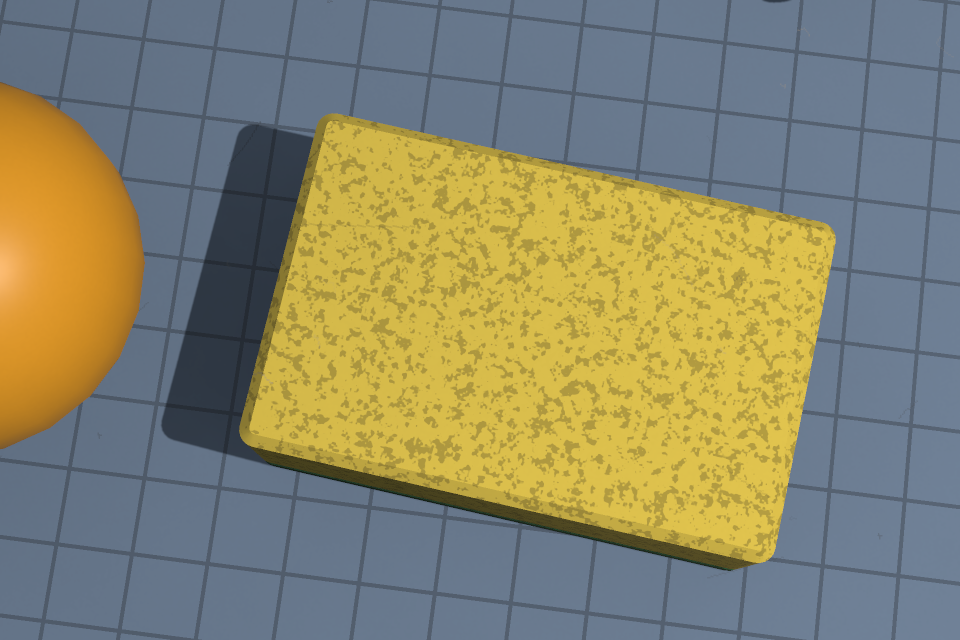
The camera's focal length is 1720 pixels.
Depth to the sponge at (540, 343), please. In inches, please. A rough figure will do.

The sponge at (540, 343) lies at roughly 12 inches from the camera.

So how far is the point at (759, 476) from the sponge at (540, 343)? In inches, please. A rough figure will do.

The point at (759, 476) and the sponge at (540, 343) sit about 2 inches from each other.

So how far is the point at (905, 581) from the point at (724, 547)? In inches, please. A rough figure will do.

The real-world distance between the point at (905, 581) and the point at (724, 547) is approximately 2 inches.

